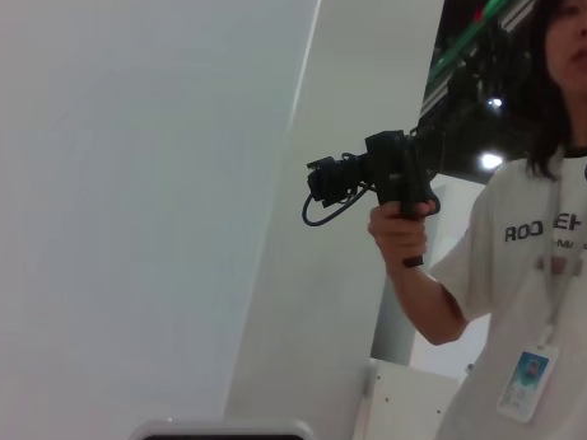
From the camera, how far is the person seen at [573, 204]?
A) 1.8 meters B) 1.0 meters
B
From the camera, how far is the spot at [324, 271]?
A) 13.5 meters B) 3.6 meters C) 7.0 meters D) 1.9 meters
D
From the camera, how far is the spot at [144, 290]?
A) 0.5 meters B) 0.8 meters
B
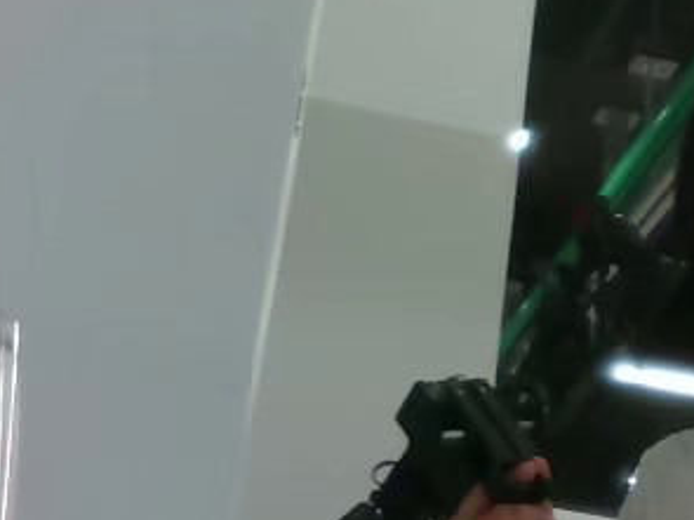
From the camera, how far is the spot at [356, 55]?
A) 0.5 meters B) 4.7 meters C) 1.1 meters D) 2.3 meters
D
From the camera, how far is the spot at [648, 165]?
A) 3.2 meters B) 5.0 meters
B
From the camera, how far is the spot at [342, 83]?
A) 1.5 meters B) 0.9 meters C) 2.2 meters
C
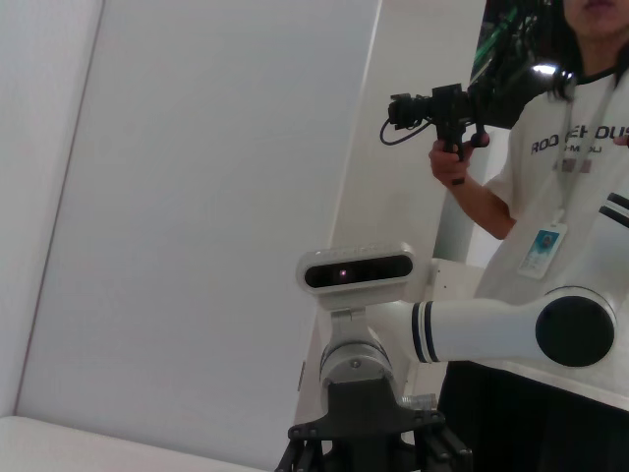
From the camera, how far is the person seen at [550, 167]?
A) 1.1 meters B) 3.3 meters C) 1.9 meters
A
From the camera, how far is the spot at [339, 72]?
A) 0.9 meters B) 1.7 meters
A
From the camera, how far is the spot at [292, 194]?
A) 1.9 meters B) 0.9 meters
B
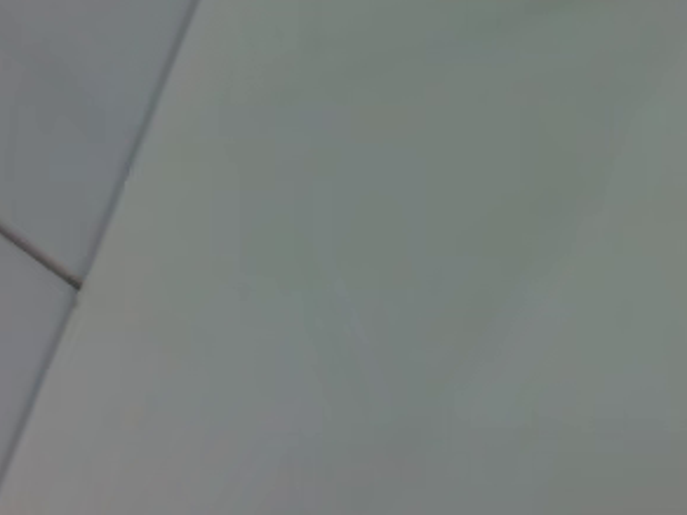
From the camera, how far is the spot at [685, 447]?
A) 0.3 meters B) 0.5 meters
A
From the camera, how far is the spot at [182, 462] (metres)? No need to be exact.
0.4 meters
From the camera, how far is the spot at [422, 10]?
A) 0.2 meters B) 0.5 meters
B
